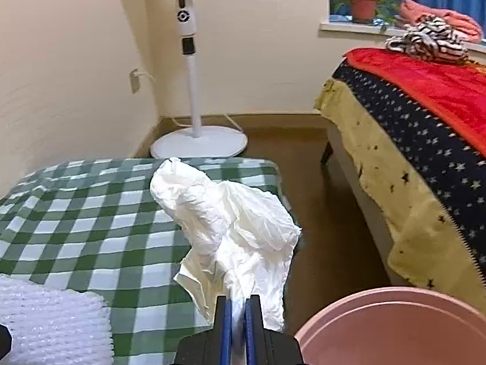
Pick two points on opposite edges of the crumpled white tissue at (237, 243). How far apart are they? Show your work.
Actual span ≈ 4.6 cm
Edges: (184, 258), (298, 227)
Span in the image = √((298 − 184)² + (258 − 227)²) = 118 px
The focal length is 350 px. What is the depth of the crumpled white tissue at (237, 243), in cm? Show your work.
Depth = focal length × actual span ÷ span in the image = 350 × 4.6 ÷ 118 = 13.6 cm
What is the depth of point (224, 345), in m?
0.09
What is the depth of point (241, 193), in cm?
13.6
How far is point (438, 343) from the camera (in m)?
0.32
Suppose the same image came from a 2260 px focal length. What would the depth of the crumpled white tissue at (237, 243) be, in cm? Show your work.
Depth = focal length × actual span ÷ span in the image = 2260 × 4.6 ÷ 118 = 88.1 cm
